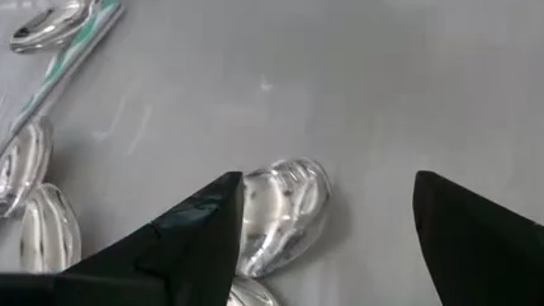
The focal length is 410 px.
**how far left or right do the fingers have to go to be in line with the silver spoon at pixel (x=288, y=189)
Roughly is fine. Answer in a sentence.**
I'd say 1 cm left.

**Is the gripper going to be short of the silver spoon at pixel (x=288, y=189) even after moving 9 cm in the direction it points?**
No

